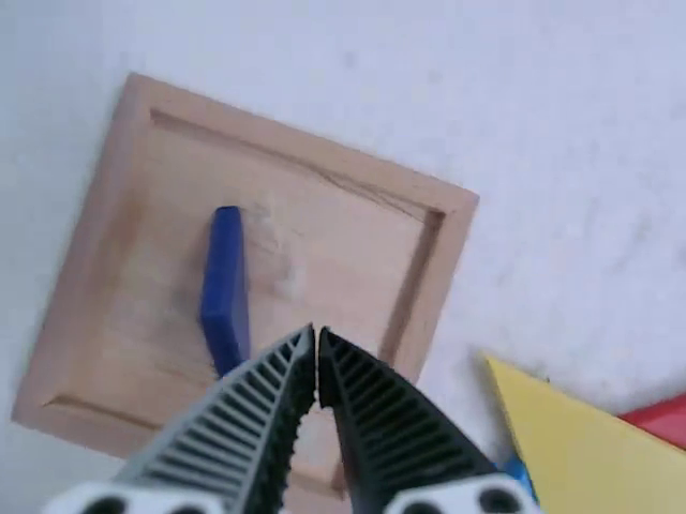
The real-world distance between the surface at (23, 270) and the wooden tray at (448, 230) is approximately 145 mm.
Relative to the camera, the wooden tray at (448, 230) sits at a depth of 167 mm.
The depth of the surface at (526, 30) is 172 mm.
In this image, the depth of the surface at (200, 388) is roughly 166 mm.
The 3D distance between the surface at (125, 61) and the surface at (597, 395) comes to 202 mm.
